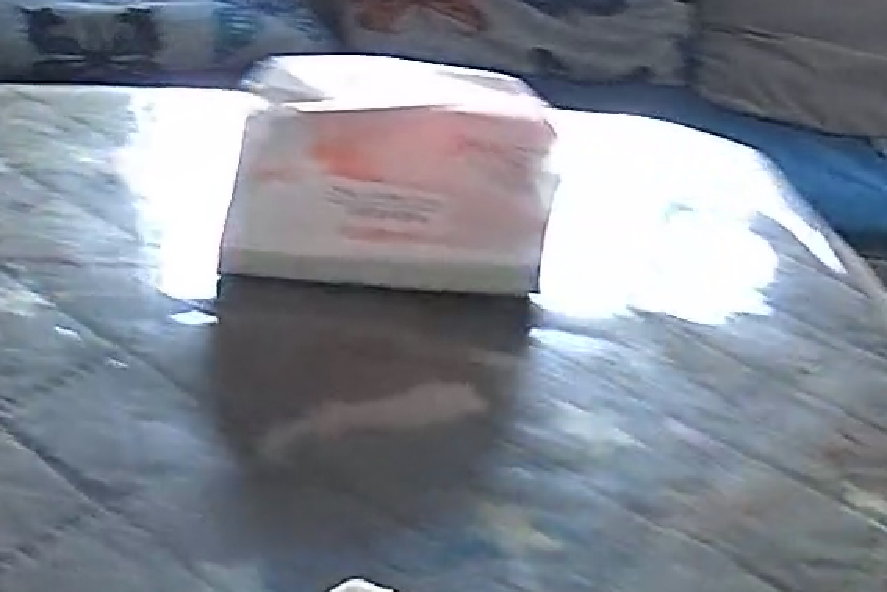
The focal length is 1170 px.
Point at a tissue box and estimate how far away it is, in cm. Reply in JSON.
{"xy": [384, 169], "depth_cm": 38.8}
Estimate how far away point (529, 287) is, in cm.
40.2
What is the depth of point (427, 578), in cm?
28.6
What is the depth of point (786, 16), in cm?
183.1
